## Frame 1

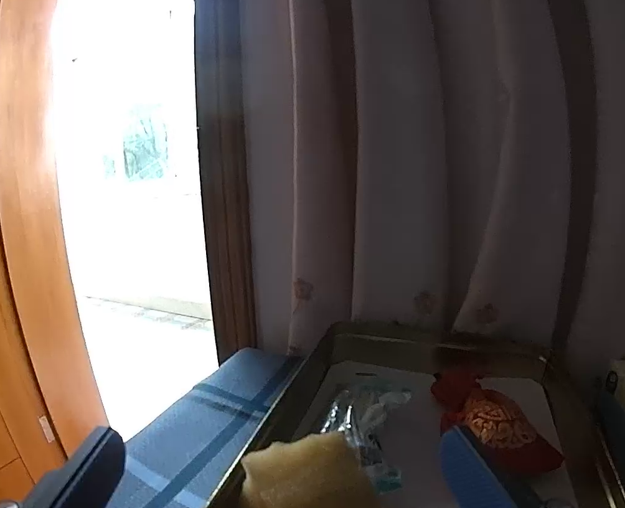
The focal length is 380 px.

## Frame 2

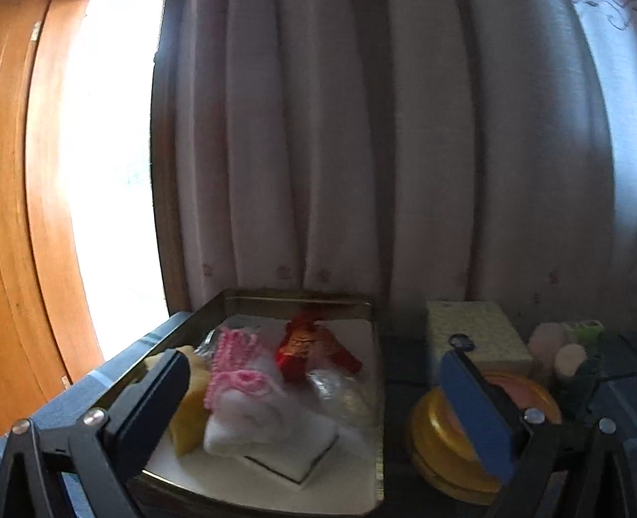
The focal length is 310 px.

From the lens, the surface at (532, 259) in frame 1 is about 25.0 centimetres away.
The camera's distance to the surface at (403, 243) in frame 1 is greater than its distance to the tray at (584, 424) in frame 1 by 11.4 centimetres.
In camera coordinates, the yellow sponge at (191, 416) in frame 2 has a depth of 16.1 centimetres.
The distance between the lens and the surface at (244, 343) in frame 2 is 20.2 centimetres.
